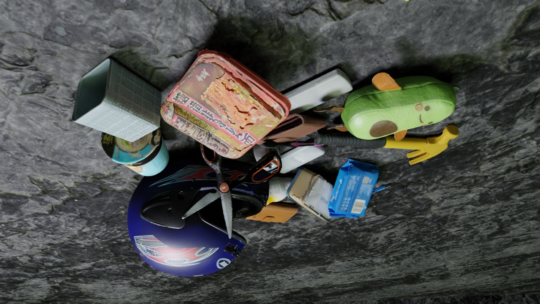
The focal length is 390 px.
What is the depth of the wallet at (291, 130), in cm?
76.5
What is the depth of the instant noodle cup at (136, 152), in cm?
75.4
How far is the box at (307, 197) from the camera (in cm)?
97.8
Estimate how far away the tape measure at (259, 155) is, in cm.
82.7
